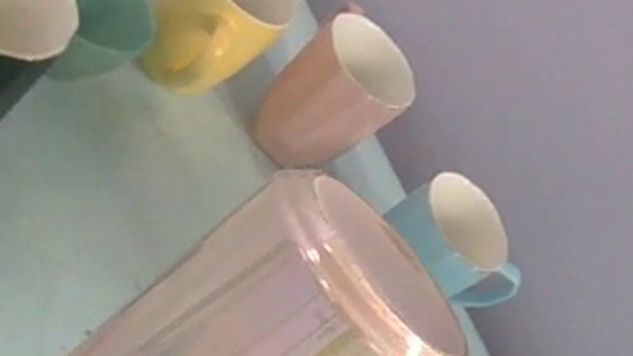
A vertical line starts at the photo's centre and slides sideways. To cross the light blue cup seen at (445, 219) before reaching a side edge, which way should it slide, right or left?
Right
If y counts upward from the bottom of the image, does max(y of the pale pink mug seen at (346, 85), y of the light blue cup) equal the y of the pale pink mug?
Yes
Would the light blue cup be on the left or right hand side of a person looking over the camera's shoulder?
Right
